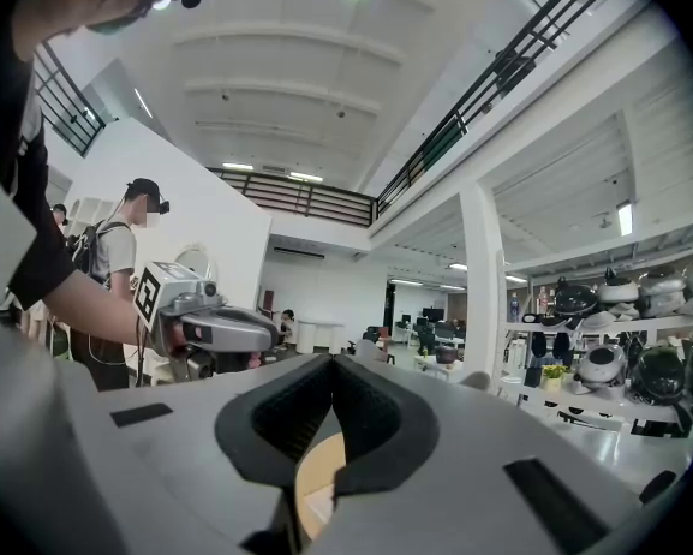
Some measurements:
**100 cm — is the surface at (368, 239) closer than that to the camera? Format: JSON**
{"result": false}

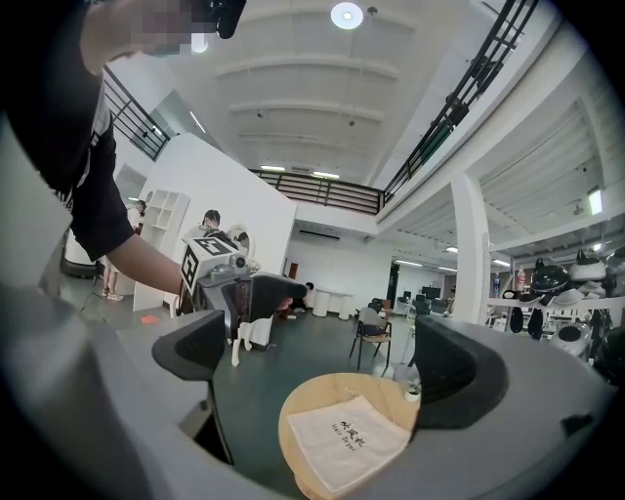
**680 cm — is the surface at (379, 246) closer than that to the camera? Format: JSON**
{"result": true}

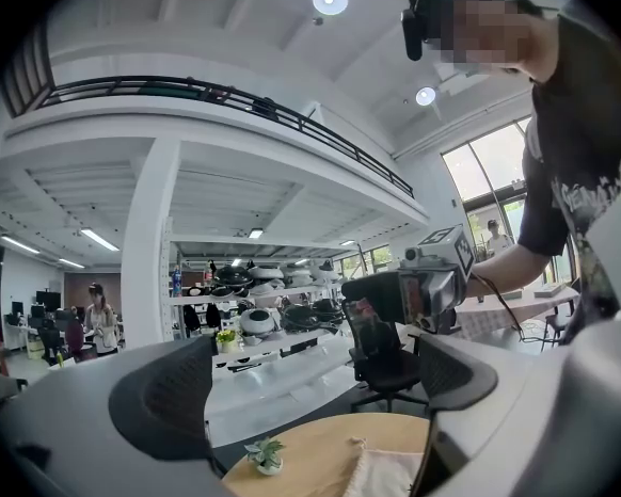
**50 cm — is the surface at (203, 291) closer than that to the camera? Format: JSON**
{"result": false}

